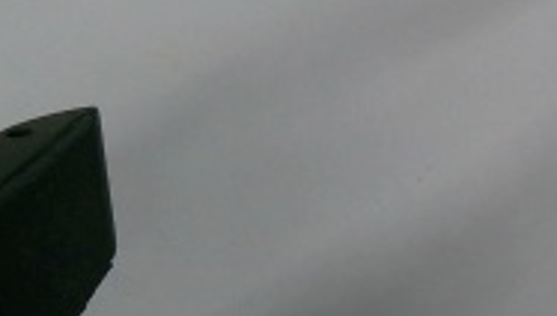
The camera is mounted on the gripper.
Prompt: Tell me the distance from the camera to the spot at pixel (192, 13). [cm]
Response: 16.4

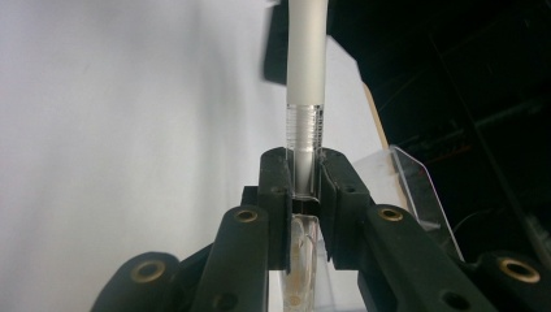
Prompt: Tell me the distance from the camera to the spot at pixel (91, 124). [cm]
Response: 14.7

